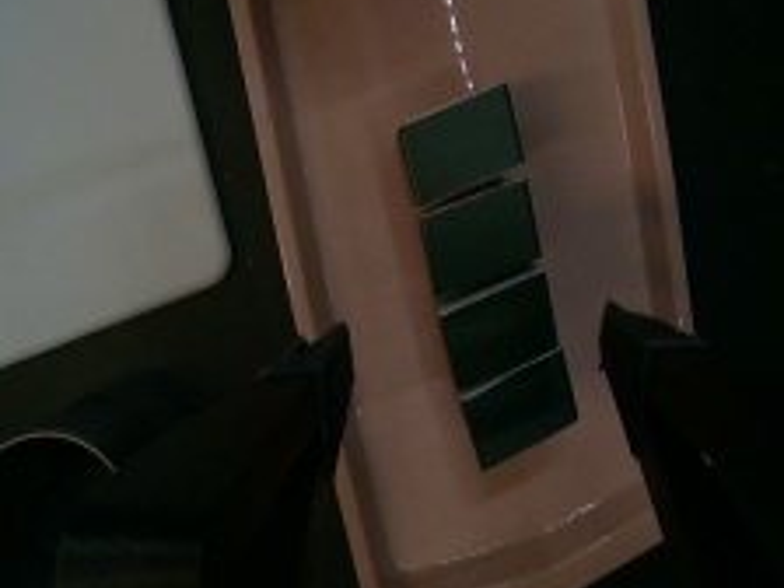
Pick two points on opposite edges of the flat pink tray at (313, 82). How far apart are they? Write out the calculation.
Physical size ≈ 15.9 cm
Edges: (286, 265), (670, 187)
Apparent size = sqrt((670 - 286)^2 + (265 - 187)^2) = 392 px
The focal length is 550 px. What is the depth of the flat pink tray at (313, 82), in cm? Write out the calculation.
Distance from the camera = focal length * physical size / apparent size = 550 * 15.9 / 392 = 22.3 cm
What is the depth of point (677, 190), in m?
0.240
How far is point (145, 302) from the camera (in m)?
0.208
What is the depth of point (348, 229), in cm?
21.9
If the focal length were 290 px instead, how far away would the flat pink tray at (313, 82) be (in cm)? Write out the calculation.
Distance from the camera = focal length * physical size / apparent size = 290 * 15.9 / 392 = 11.8 cm
